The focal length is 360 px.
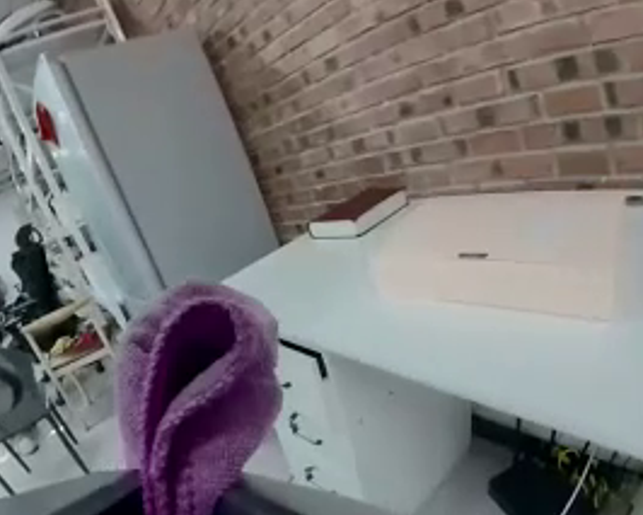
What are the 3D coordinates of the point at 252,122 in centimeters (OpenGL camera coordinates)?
(-23.4, 51.4, -134.7)

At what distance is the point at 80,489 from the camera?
0.218ft

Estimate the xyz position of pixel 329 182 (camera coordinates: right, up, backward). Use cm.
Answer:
(3.3, 24.5, -124.7)

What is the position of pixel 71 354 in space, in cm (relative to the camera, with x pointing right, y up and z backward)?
(-144.5, -58.2, -175.7)

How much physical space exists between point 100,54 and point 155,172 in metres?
0.44

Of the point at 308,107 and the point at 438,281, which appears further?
the point at 308,107

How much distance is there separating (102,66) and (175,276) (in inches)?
29.27

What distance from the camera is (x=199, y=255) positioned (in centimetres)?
120.8

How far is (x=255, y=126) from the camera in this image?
1350 millimetres

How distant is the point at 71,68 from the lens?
2.885 ft

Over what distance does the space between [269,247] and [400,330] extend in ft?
3.19

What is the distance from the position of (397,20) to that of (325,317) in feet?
2.42

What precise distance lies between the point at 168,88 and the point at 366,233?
82.0 centimetres

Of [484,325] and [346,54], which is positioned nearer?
[484,325]

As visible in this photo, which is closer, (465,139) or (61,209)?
(465,139)

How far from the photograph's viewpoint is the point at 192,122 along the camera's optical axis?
1.18 m

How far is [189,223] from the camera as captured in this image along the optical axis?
3.874 ft

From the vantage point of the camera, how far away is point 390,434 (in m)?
0.82

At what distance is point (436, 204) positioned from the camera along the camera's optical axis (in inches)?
38.52

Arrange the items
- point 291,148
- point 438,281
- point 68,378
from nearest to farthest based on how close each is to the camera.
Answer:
1. point 438,281
2. point 291,148
3. point 68,378

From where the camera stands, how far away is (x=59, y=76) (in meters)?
0.86

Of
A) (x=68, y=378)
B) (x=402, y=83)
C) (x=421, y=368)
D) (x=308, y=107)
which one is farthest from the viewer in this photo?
(x=68, y=378)

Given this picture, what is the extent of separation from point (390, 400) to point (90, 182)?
1072 mm
